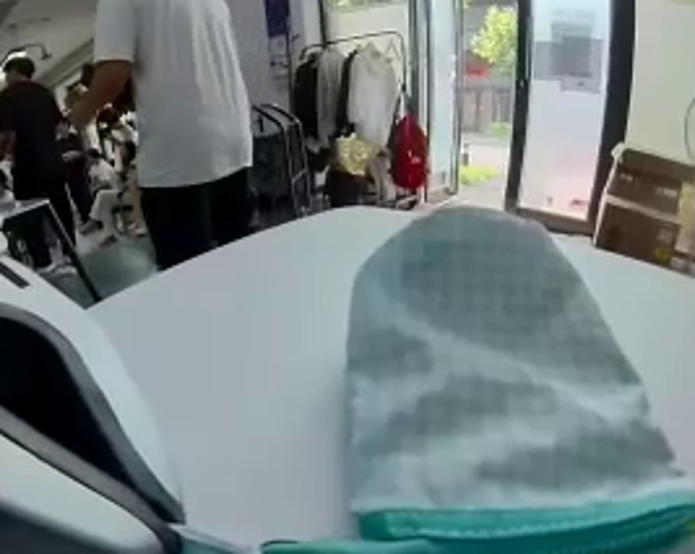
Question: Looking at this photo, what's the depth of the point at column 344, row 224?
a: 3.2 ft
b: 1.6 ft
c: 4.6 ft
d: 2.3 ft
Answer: b

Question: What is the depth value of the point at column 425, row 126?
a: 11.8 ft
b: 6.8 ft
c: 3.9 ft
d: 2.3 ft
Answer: a

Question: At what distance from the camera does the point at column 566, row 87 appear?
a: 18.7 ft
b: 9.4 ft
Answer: b

